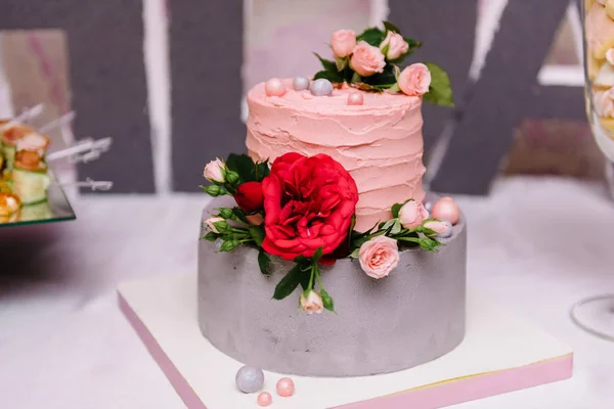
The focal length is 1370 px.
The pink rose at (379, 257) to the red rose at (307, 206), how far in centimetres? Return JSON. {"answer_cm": 6.7}
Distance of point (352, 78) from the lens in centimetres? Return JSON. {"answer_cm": 116.2}
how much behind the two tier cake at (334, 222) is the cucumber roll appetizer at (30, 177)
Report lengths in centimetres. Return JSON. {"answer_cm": 22.1}
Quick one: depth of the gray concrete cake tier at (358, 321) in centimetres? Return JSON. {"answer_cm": 107.2}
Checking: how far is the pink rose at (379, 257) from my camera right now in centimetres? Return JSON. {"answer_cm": 103.2}
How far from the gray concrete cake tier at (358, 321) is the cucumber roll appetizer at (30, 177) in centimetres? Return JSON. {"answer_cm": 35.9}
